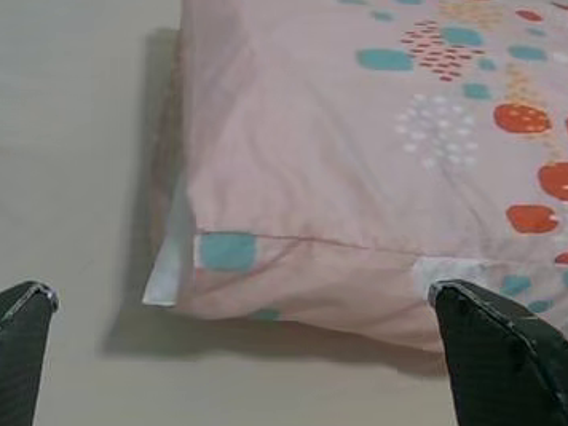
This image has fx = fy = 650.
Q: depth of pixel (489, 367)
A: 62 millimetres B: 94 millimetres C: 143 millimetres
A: B
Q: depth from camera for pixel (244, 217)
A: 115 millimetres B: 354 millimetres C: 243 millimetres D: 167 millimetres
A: B
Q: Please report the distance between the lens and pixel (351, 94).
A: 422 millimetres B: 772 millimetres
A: A
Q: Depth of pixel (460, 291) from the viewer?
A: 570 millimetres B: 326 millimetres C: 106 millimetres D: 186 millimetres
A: C
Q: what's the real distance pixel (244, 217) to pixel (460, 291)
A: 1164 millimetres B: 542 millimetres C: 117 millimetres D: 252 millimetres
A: D
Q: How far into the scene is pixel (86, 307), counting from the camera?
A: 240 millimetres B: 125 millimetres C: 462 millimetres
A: C
